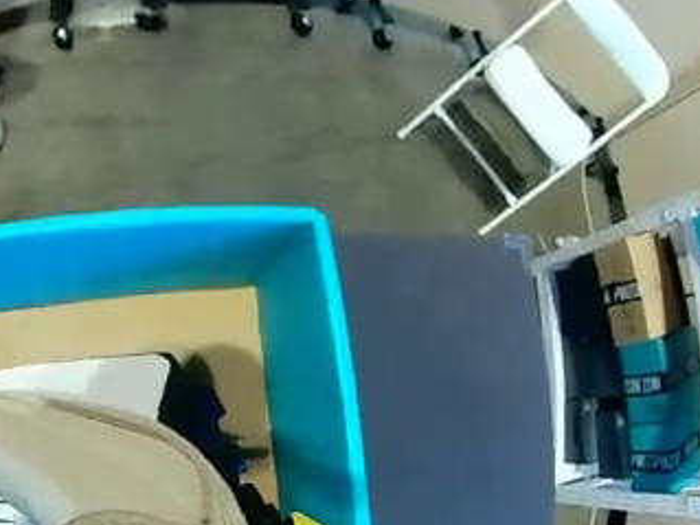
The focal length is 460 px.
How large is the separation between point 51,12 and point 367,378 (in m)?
1.517

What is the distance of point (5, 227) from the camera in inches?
7.05

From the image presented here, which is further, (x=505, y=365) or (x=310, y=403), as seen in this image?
(x=505, y=365)

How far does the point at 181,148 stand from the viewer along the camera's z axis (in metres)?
1.203

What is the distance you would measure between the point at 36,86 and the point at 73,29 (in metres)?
0.274

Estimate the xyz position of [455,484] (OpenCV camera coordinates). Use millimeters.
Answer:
(107, 200, 391)

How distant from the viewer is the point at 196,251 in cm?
26.1

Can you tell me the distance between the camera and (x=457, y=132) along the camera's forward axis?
1.528 meters

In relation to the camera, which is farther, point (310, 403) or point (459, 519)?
point (459, 519)

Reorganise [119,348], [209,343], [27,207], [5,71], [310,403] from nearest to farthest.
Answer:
[310,403] → [119,348] → [209,343] → [27,207] → [5,71]

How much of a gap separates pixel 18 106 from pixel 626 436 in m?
2.019

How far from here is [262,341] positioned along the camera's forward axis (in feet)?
1.142

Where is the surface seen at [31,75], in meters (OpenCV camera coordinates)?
(-0.921, -0.634, 1.099)

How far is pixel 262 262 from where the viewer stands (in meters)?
0.304

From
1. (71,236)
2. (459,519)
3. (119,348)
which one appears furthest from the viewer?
(459,519)

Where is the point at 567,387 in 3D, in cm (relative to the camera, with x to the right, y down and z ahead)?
(73.4, 37.1, 137.3)

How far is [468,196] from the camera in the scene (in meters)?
1.618

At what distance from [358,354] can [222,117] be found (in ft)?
3.629

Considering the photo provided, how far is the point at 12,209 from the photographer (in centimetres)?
95.2

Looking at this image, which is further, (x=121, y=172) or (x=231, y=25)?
(x=231, y=25)

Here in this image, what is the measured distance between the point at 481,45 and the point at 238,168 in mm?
1374

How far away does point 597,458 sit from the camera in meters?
1.224

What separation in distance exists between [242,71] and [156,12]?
0.376 meters
